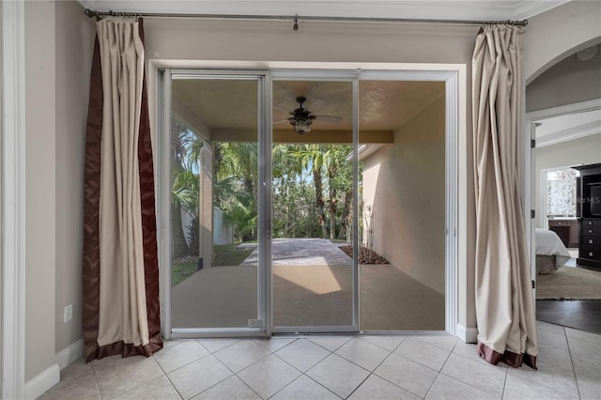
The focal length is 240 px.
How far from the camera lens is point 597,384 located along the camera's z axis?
5.17 feet

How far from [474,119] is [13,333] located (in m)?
3.34

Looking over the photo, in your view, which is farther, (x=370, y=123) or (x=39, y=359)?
(x=370, y=123)

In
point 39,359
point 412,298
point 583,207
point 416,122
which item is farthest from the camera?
point 583,207

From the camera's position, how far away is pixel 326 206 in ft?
7.55

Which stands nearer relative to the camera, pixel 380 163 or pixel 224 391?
pixel 224 391

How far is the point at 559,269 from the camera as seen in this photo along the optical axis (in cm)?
443

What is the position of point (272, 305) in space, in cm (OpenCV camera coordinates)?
(-25, 95, 220)

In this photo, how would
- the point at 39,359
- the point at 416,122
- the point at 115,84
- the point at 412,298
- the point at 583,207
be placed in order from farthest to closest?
the point at 583,207 > the point at 416,122 > the point at 412,298 > the point at 115,84 > the point at 39,359

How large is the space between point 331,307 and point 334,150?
57.4 inches

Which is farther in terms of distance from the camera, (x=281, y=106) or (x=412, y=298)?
(x=412, y=298)

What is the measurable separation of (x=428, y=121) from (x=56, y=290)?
4556 mm

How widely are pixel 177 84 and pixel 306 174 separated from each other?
1392mm

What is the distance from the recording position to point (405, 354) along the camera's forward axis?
1.89 m

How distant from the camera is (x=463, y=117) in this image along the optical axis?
2.06m

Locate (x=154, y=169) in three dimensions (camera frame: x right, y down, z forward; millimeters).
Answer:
(-1212, -253, 2029)

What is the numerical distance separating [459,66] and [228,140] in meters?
2.06

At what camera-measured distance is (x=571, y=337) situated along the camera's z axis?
2.13m

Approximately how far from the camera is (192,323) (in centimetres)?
216

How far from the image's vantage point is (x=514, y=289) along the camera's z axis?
177cm

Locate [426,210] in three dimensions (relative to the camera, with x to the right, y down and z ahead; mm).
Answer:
(1947, 166, 3770)

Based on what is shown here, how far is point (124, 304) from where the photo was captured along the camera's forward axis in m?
1.83

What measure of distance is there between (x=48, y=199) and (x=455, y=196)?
3032mm
